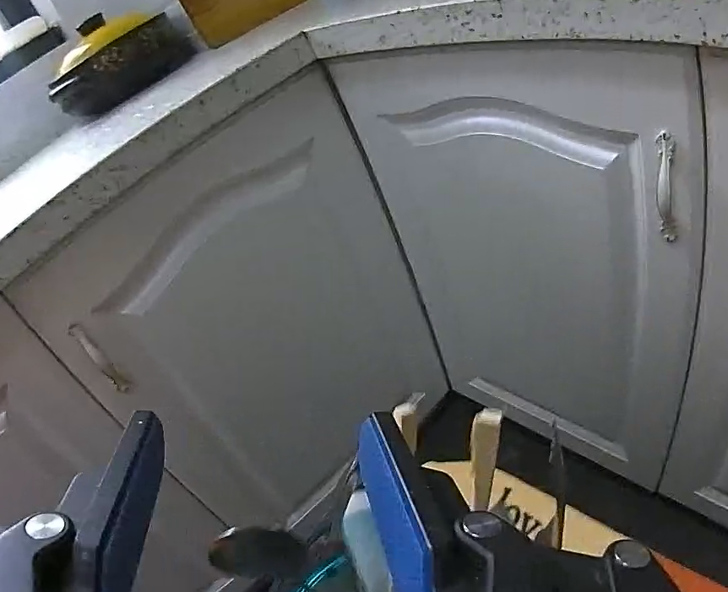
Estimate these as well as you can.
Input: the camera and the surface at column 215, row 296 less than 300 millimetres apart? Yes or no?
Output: no
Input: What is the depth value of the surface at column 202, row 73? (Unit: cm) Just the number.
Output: 61.1
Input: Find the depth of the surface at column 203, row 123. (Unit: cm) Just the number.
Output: 51.1
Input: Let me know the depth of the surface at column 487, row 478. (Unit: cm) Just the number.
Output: 15.7
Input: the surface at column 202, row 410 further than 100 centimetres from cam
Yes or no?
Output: no
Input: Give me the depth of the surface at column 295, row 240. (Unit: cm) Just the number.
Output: 66.5
